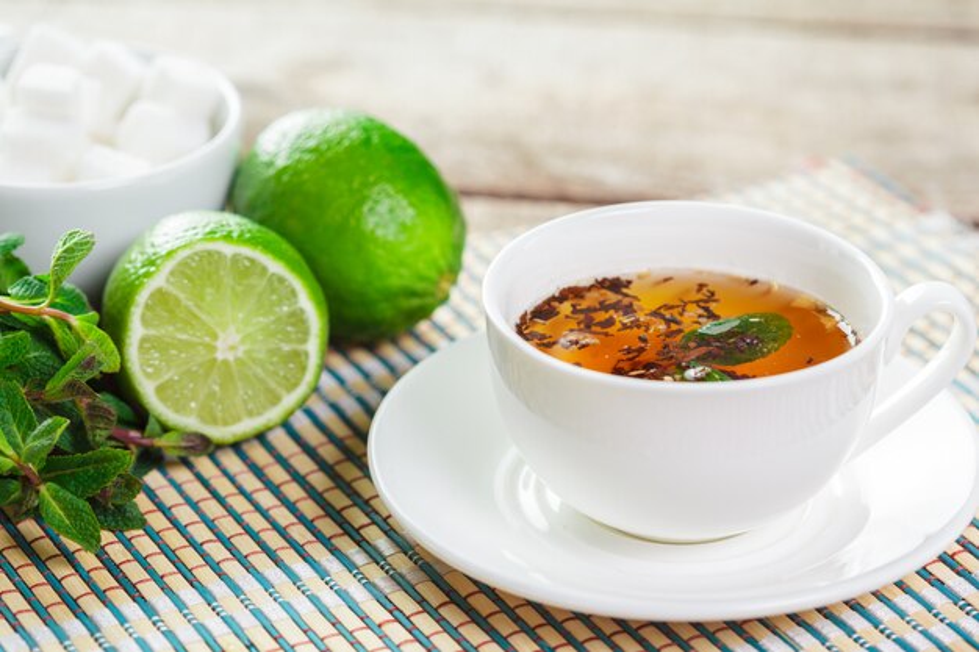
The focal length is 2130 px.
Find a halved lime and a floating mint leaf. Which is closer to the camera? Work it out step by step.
Halved lime: at (216, 324), depth ≈ 49.6 cm
Floating mint leaf: at (738, 338), depth ≈ 45.0 cm
Depths: 45.0 < 49.6
Closer: floating mint leaf
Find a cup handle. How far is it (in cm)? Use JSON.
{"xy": [934, 368], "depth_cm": 45.0}
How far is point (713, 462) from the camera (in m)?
0.422
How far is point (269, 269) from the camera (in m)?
0.499
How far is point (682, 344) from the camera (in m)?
0.451
